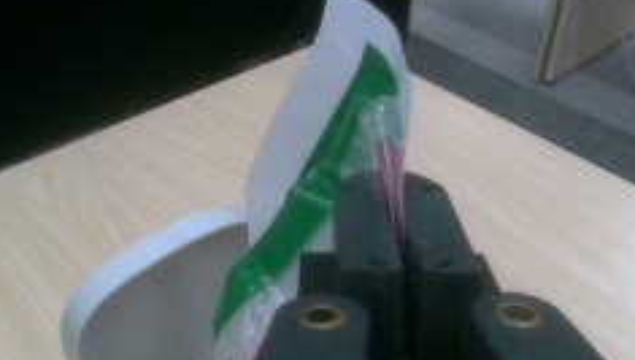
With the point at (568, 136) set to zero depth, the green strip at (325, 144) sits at -151.7cm.
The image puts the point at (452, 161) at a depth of 49.5cm.
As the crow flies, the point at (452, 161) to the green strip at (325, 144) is 37.6cm.
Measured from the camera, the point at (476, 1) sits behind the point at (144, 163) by 186.4cm.
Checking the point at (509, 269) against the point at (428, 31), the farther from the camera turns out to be the point at (428, 31).
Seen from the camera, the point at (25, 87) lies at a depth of 83.2cm.
